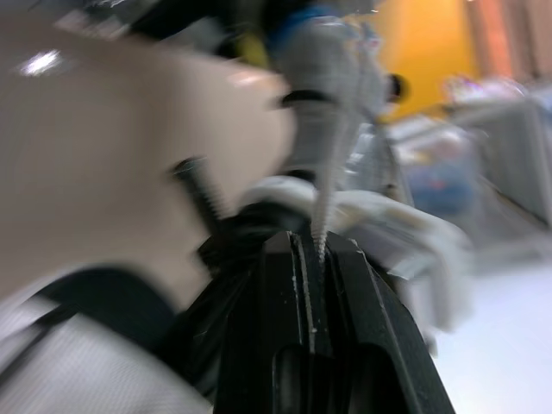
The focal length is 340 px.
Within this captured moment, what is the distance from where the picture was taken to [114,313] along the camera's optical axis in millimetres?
128

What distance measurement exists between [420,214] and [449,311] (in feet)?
0.118

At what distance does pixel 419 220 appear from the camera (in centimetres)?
11.8

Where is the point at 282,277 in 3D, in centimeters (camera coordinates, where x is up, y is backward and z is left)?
(-1.4, -6.8, -0.1)

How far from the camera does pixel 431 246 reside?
4.24 inches

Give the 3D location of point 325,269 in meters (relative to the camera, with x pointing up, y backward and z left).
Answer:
(-0.013, -0.073, -0.010)

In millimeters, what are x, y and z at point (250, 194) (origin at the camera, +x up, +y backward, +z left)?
(6, -165, 13)

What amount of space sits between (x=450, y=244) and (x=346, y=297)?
0.063 m

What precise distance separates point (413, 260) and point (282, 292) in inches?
2.39

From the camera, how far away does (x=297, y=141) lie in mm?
208

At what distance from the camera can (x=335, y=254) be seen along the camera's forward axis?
74mm

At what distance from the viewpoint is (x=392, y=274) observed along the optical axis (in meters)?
0.108

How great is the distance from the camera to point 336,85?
0.205m

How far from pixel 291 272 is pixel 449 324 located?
0.204 feet

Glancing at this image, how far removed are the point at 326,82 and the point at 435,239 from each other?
132 mm

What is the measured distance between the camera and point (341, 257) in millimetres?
73

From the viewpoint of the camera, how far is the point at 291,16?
219 mm
